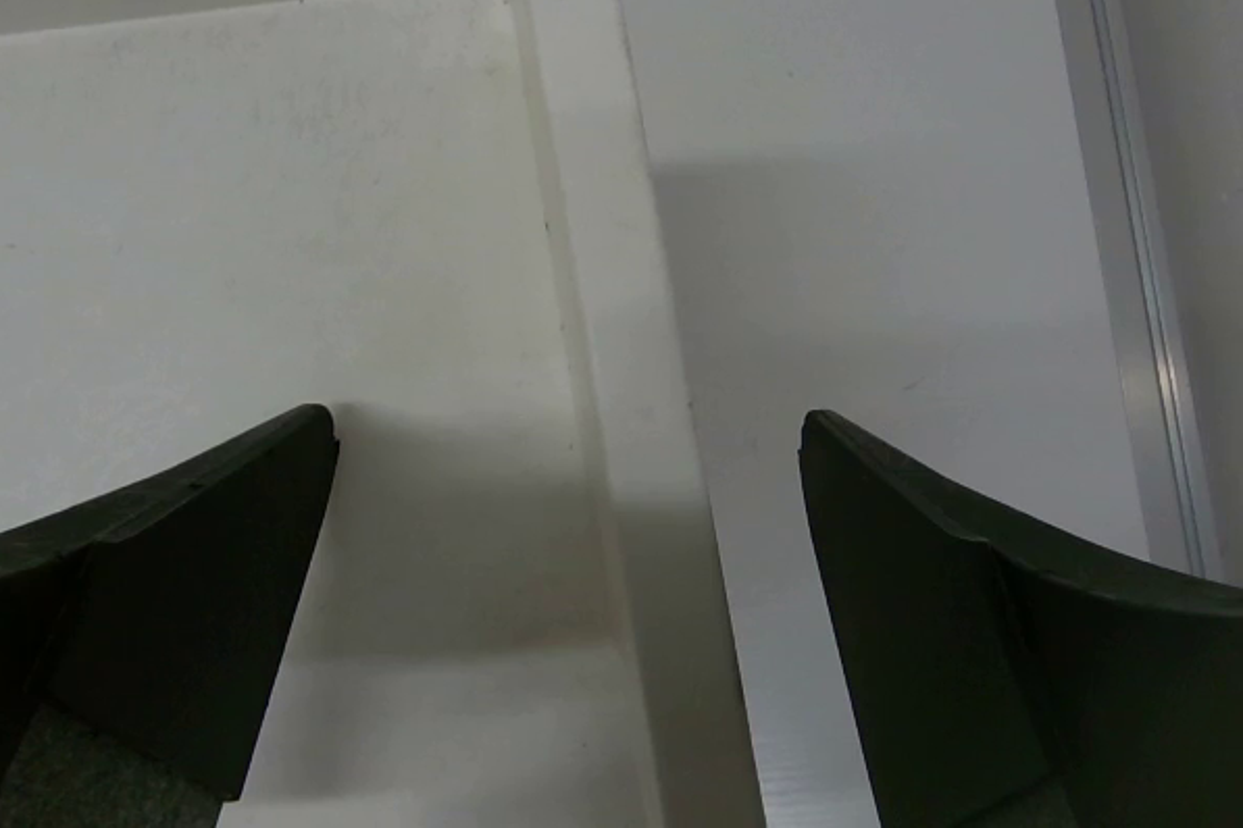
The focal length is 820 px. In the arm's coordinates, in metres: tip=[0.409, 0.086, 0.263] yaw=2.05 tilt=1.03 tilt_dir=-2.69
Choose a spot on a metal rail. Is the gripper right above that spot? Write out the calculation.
Metal rail: pixel (1121, 244)
Going straight down, the gripper lands at: (563, 427)
Error right in the picture ≈ 0.305 m
Error up in the picture ≈ 0.108 m
Picture right, in the arm's axes = (cos(yaw), sin(yaw)) = (cos(2.05), sin(2.05)) = (-0.461, 0.887)
Picture up, in the arm's axes = (-sin(yaw), cos(yaw)) = (-0.887, -0.461)
Move = error right × picture right + error up × picture up = 0.305 × (-0.461, 0.887) + 0.108 × (-0.887, -0.461) = (-0.236, 0.221) m
Goal = tip + move = (0.409, 0.086) + (-0.236, 0.221) = (0.173, 0.307) m
Distance to move = √((-0.236)² + 0.221²) = 0.323 m
Lined up (within 0.02 m)? 0.323 ≥ 0.02, so no
